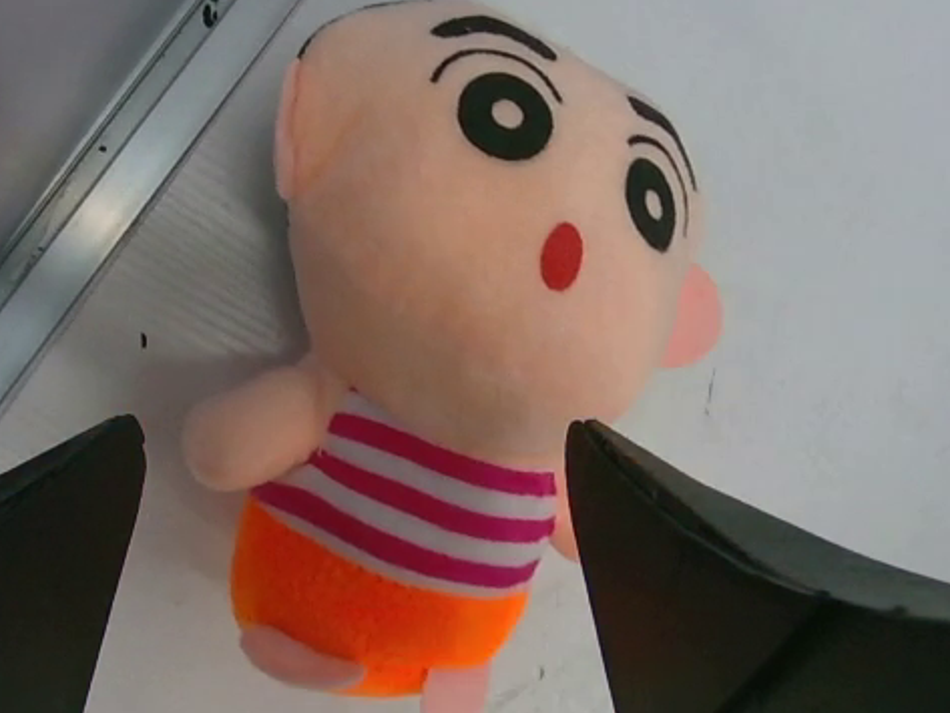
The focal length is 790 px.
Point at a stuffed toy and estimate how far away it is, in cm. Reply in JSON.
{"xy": [493, 199], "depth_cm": 16.3}
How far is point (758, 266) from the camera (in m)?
0.287
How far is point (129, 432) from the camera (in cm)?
14.2
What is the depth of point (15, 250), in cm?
23.7
